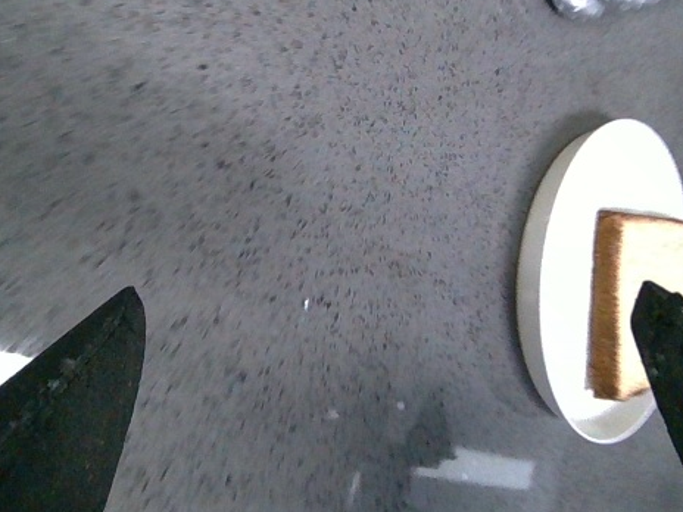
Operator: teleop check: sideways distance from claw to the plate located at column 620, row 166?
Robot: 17.2 centimeters right, more or less.
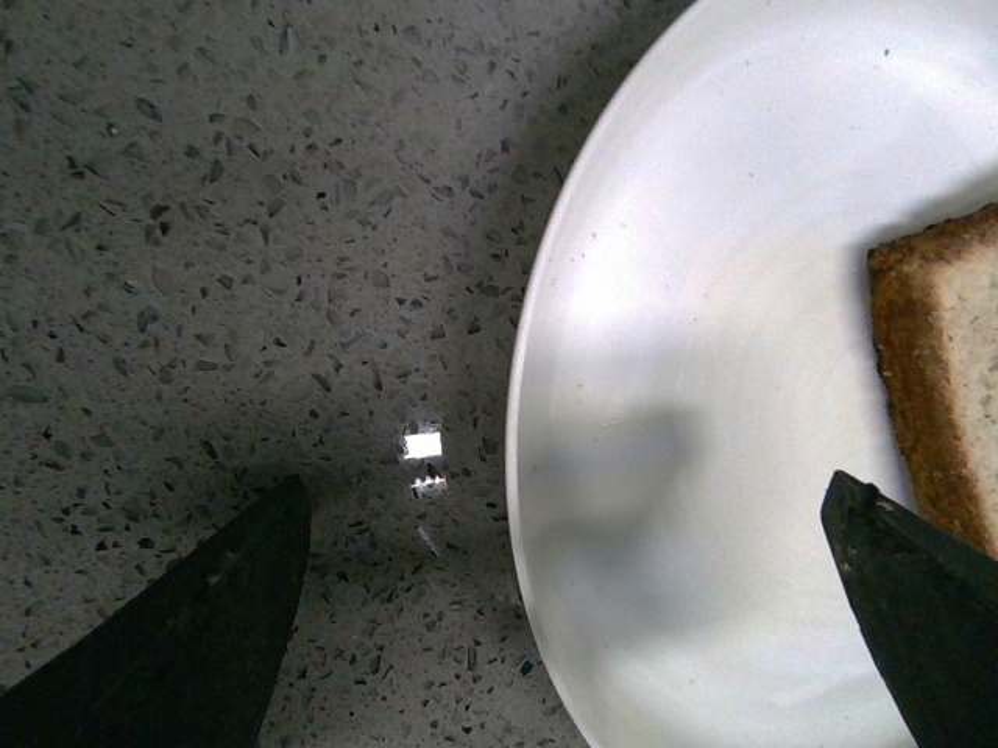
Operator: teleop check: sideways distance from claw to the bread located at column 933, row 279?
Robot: 7.4 centimeters right, more or less.
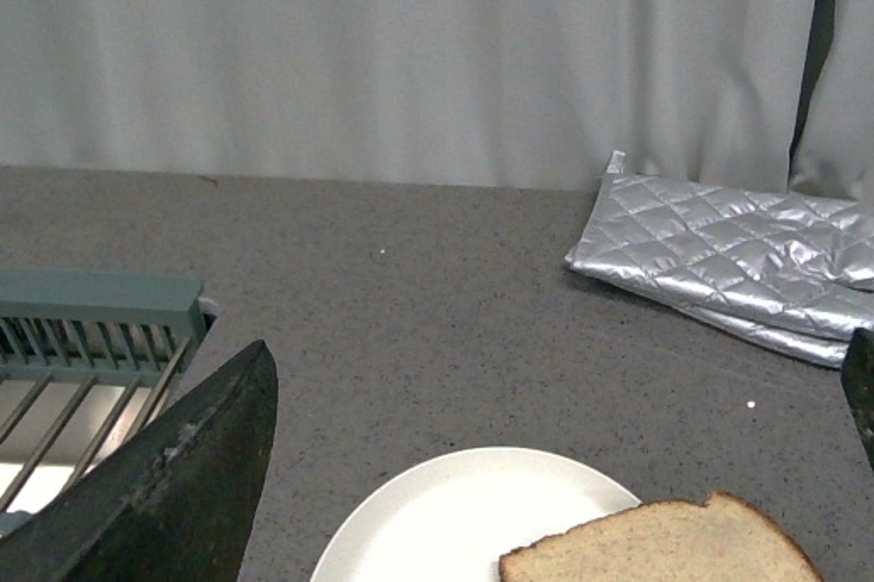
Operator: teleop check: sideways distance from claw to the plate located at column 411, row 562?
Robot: 4.9 centimeters left, more or less.
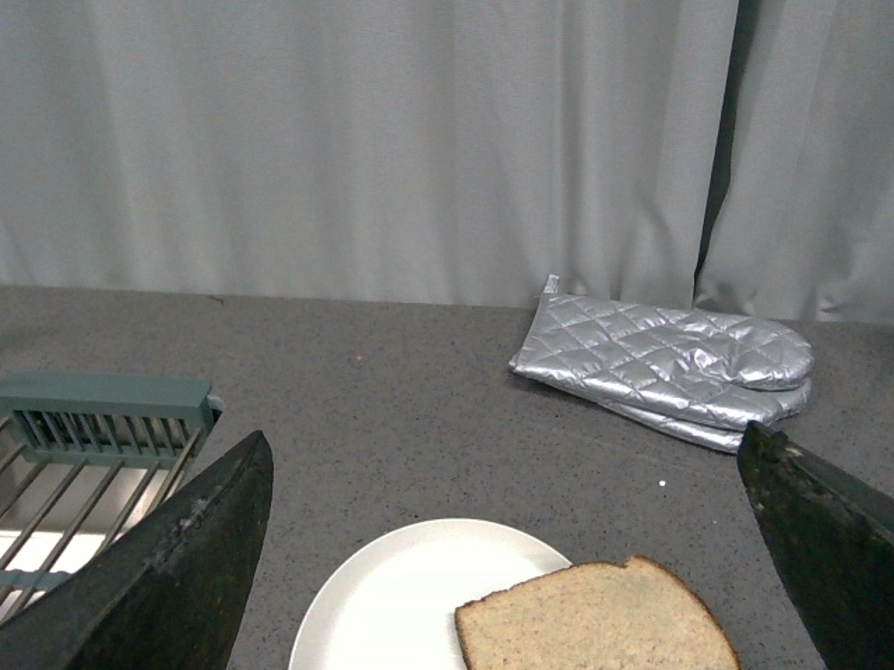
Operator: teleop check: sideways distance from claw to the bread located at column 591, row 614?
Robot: 7.4 centimeters right, more or less.
